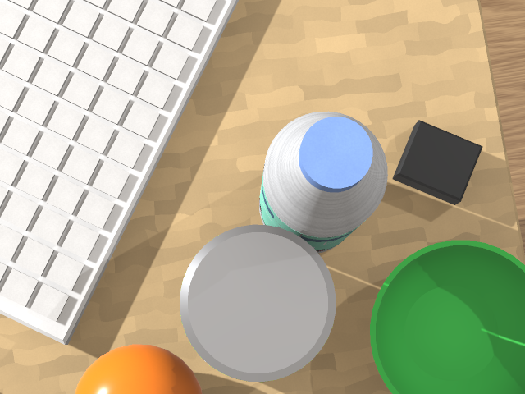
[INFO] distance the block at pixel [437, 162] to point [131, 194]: 0.17 m
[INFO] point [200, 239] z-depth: 0.61 m
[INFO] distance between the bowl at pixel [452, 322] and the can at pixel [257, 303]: 0.15 m
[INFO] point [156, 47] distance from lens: 0.61 m
